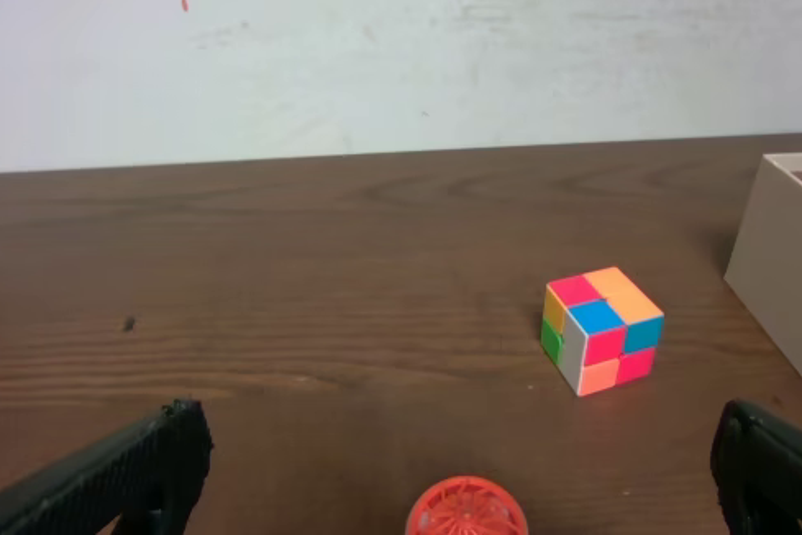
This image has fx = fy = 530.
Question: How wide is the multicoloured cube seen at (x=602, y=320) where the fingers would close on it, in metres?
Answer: 0.073 metres

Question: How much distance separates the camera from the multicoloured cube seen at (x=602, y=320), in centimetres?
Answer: 29.1 centimetres

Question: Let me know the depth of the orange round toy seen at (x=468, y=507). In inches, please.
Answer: 9.0 inches

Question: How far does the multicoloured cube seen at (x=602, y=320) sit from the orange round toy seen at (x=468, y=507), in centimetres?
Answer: 12.1 centimetres

